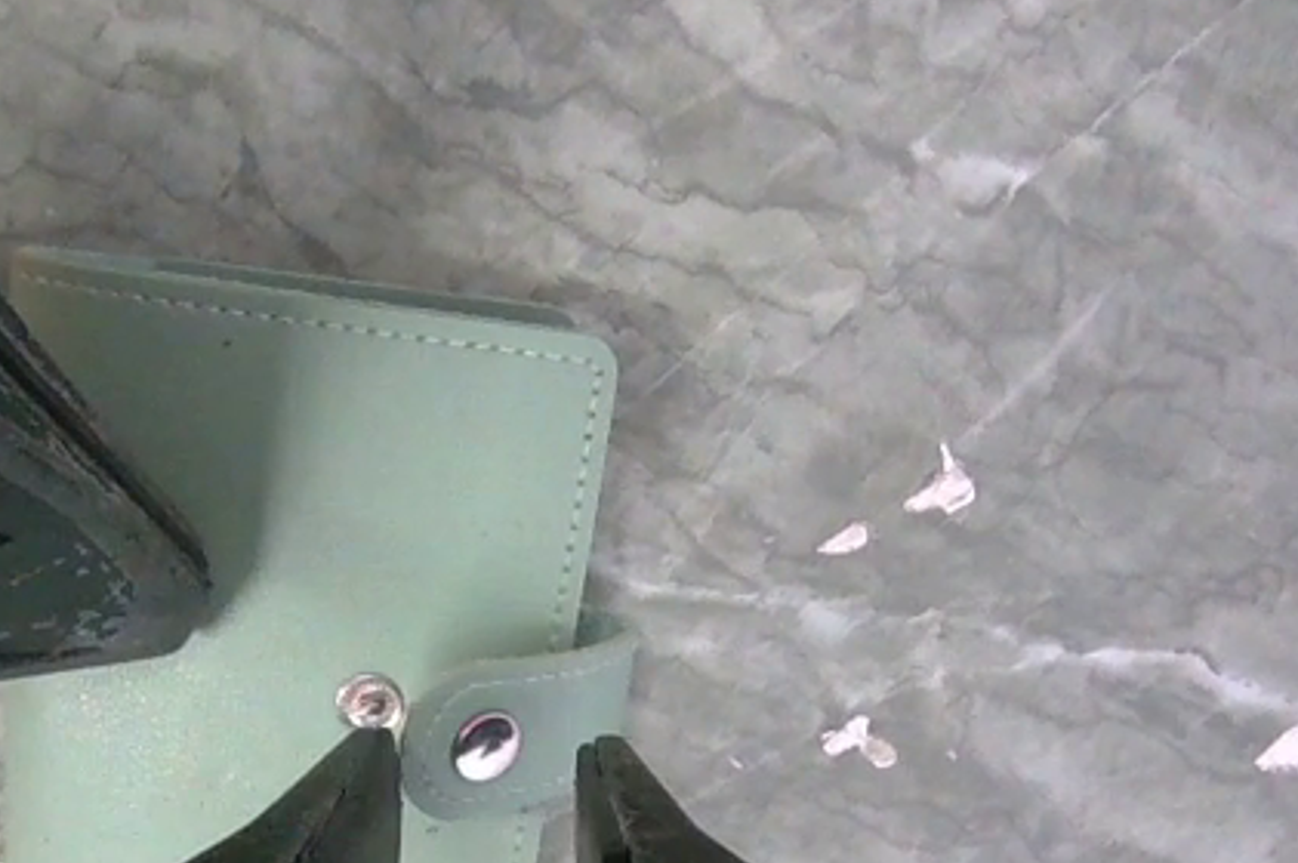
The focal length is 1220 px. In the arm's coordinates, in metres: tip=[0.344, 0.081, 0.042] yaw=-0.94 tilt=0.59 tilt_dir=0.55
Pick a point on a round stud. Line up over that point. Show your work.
Round stud: pixel (491, 738)
Where the gripper would land: (504, 712)
Gap right in the image: about -0.002 m
Gap up in the image: about -0.003 m
Image right, in the arm's axes = (cos(yaw), sin(yaw)) = (cos(-0.94), sin(-0.94)) = (0.590, -0.808)
Image up, in the arm's axes = (-sin(yaw), cos(yaw)) = (0.808, 0.590)
Move = gap right * image right + gap up * image up = -0.002 * (0.590, -0.808) + (-0.003) * (0.808, 0.590) = (-0.004, 0.000) m
Goal = tip + move = (0.344, 0.081) + (-0.004, 0.000) = (0.340, 0.081) m
Distance to move = sqrt((-0.004)^2 + 0.000^2) = 0.004 m
Already lined up (within 0.02 m)? 0.004 < 0.02, so yes
